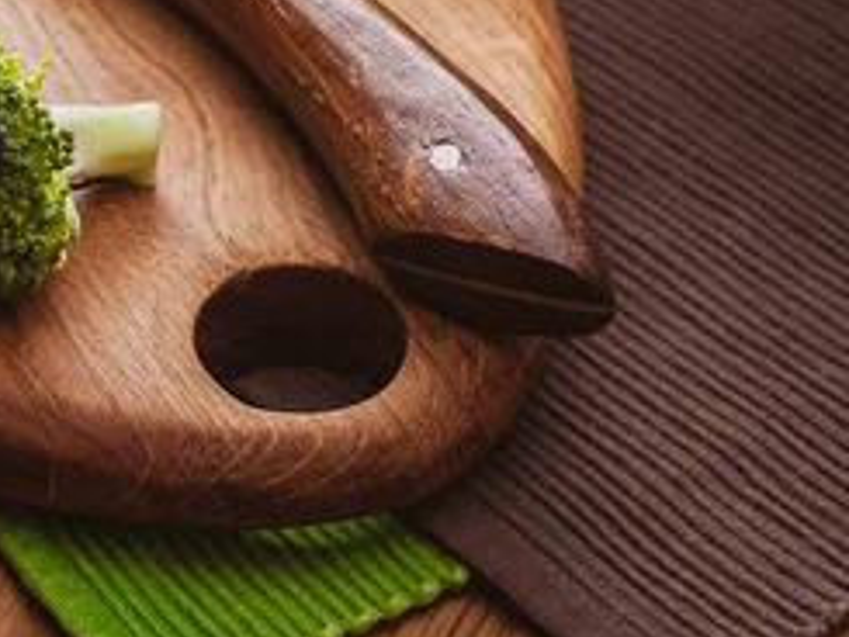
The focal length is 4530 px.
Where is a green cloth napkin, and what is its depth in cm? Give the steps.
Location: (213, 593)
Edges: (15, 572), (459, 586)
Size in pixels = √((459 - 15)² + (586 - 572)²) = 444 px
Actual size ≈ 6.8 cm
Distance = focal length × actual size / size in pixels = 4530 × 6.8 / 444 = 69.4 cm
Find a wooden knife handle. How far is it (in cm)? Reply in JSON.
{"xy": [351, 88], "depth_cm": 72.2}
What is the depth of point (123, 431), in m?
0.693
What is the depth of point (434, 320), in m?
0.713
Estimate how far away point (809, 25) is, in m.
0.798
